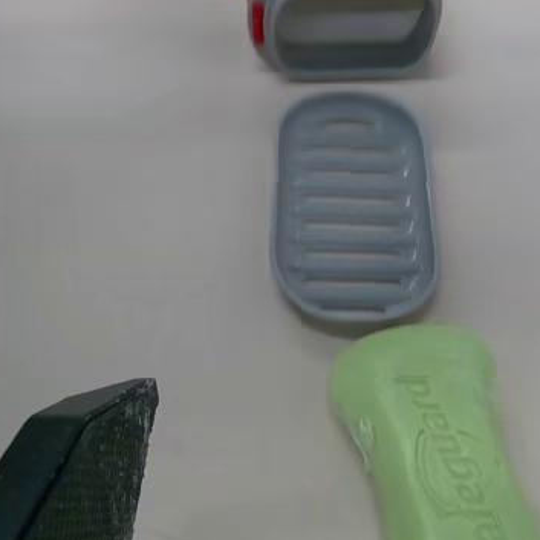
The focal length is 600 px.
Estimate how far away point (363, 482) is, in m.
0.163
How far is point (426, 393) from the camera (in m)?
0.160
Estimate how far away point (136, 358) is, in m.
0.181
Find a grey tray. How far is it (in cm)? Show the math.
Pixel: (354, 237)
Opposite edges: (276, 208), (430, 208)
Apparent size = 430 - 276 = 154 px
Physical size ≈ 5.5 cm
Depth = focal length × physical size / apparent size = 600 × 5.5 / 154 = 21.4 cm
